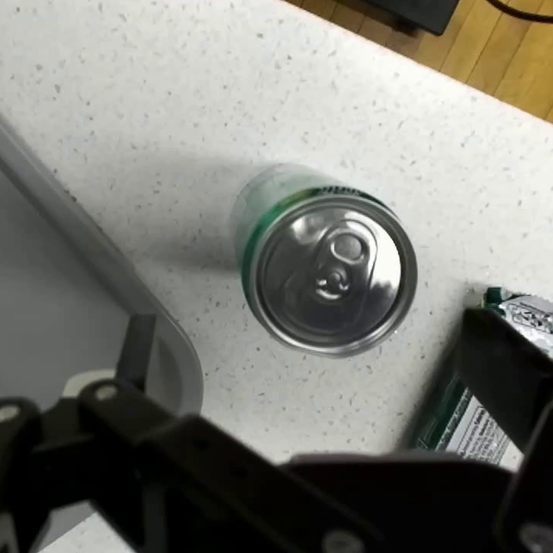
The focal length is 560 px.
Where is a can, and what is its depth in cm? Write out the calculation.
Pixel: (326, 259)
Edge pixels: (283, 342), (352, 188)
Size in the image = sqrt((352 - 283)**2 + (342 - 188)**2) = 169 px
Real size ~ 5.4 cm
Depth = focal length * real size / size in the image = 560 * 5.4 / 169 = 17.9 cm
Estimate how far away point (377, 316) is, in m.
0.183
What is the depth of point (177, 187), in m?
0.274
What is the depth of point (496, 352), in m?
0.141
